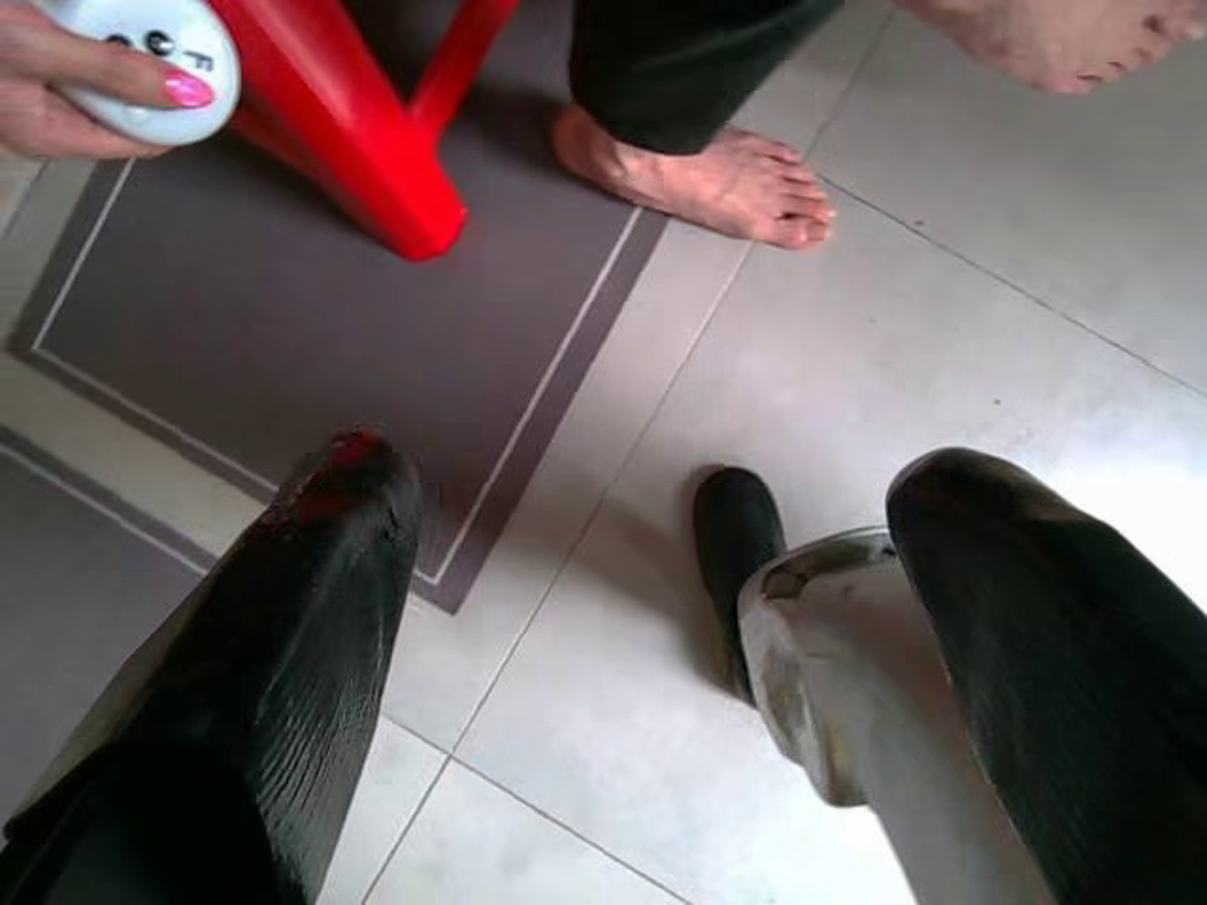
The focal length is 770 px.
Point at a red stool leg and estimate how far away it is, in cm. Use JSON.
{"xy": [315, 89], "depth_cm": 40.1}
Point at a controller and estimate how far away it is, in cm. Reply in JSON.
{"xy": [181, 32], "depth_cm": 29.6}
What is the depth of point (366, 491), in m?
0.083
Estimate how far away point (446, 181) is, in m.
0.580
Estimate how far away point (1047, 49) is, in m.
0.487
